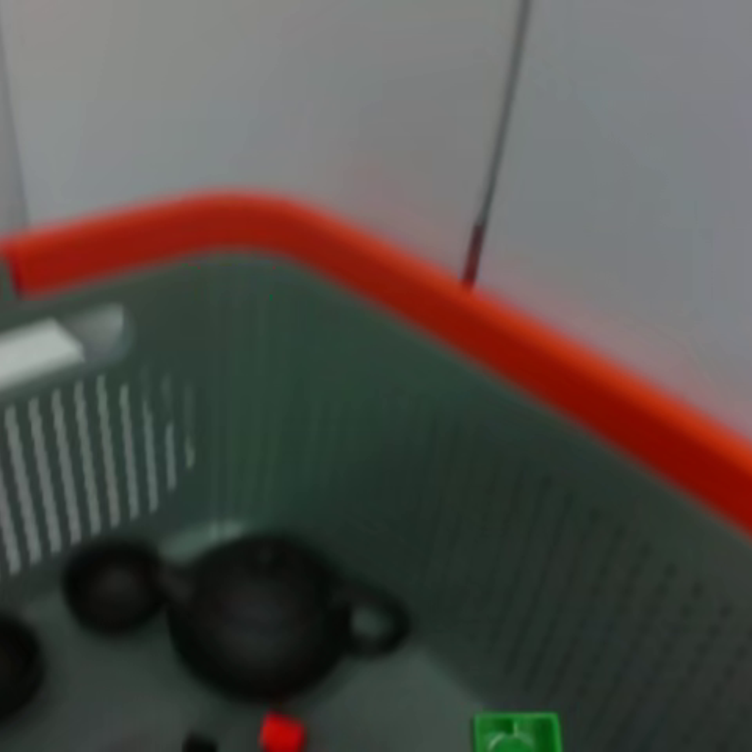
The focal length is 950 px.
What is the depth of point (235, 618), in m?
0.408
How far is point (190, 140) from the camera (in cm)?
49.3
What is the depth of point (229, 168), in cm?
47.1
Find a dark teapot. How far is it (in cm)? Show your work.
Pixel: (262, 618)
Edge pixels: (180, 654), (345, 581)
Size in the image = √((345 − 180)² + (654 − 581)²) = 180 px
Real size ≈ 8.0 cm
Distance = focal length × real size / size in the image = 950 × 8.0 / 180 = 42.2 cm
